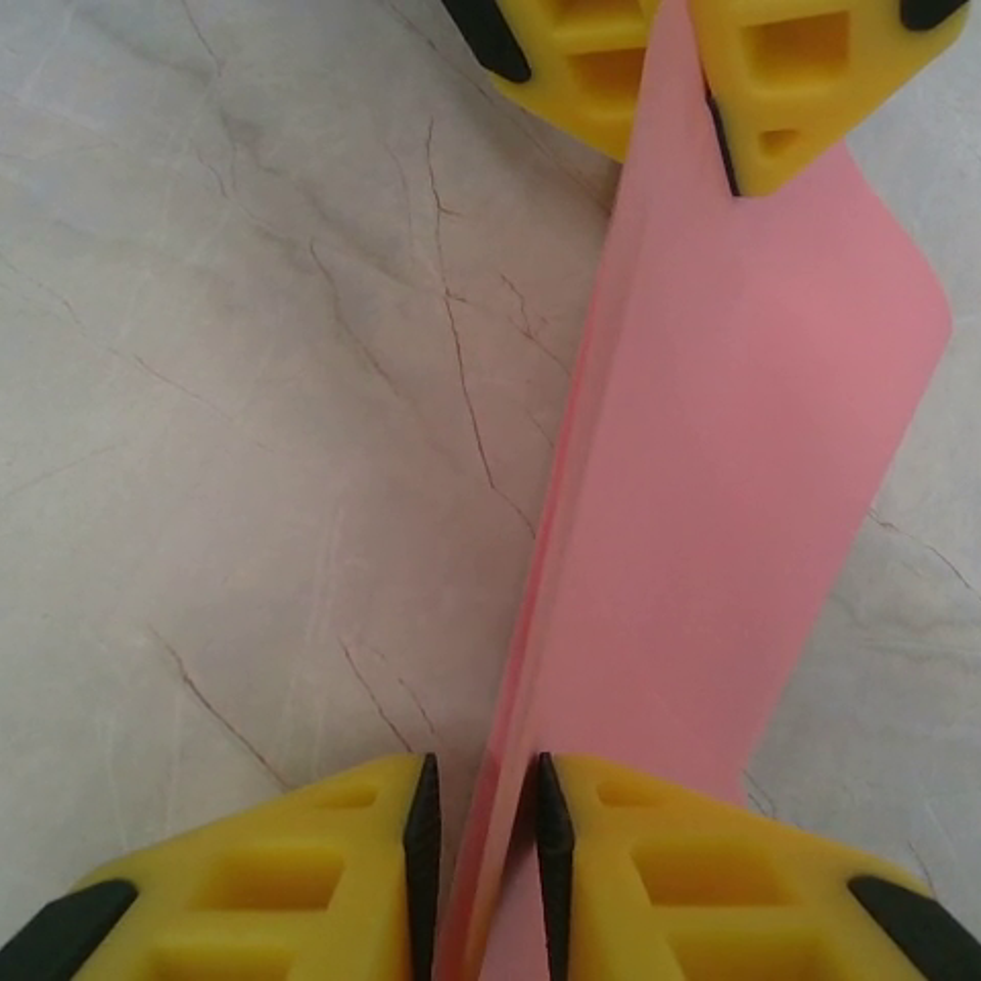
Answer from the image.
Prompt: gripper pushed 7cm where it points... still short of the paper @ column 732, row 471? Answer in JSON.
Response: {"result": false}

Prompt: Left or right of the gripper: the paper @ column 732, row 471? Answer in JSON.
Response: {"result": "right"}

